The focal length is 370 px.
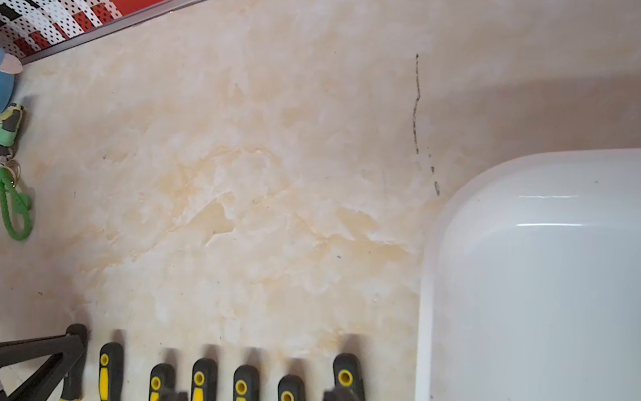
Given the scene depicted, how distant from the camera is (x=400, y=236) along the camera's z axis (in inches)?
9.63

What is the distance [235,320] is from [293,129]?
5.52 inches

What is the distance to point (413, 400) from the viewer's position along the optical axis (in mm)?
219

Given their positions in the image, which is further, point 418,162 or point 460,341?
point 418,162

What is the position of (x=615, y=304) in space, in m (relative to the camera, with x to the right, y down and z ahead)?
(0.140, 0.048, 0.210)

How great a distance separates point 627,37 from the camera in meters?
0.243

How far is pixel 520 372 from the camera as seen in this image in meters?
0.211

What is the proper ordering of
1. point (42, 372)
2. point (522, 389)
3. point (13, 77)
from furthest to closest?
point (13, 77)
point (42, 372)
point (522, 389)

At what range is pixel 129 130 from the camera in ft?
1.076

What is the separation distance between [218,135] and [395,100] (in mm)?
139

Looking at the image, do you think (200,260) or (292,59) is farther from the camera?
(292,59)

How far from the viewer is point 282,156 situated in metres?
0.279

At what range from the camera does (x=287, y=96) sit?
291mm

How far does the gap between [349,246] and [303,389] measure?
9.1 cm

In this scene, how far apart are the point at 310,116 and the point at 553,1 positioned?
15.8 centimetres

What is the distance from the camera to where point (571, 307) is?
0.213 m

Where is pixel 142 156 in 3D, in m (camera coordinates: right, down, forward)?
(-0.166, -0.038, 0.316)

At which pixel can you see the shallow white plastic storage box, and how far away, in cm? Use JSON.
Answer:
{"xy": [526, 257], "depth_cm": 22.4}
